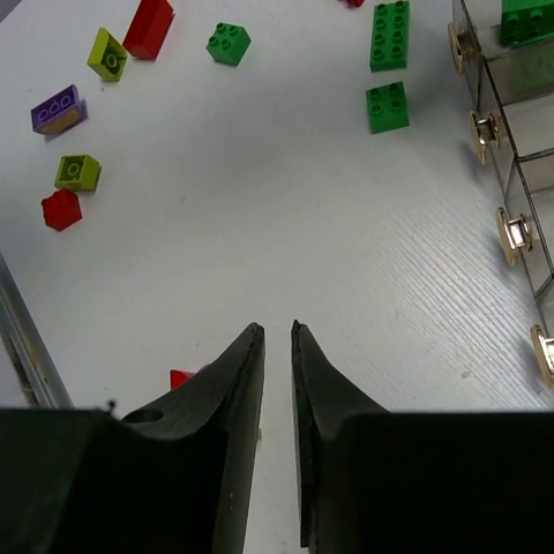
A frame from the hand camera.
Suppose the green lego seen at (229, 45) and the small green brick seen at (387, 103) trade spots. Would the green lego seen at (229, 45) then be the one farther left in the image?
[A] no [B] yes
A
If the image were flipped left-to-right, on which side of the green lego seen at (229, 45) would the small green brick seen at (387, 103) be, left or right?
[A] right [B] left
B
